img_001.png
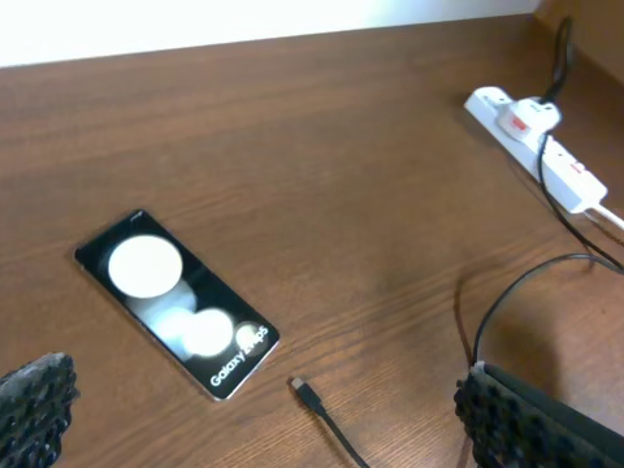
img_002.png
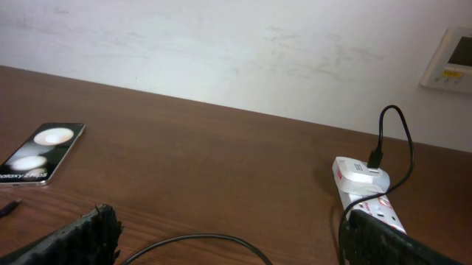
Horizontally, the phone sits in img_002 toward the left.
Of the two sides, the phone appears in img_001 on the left.
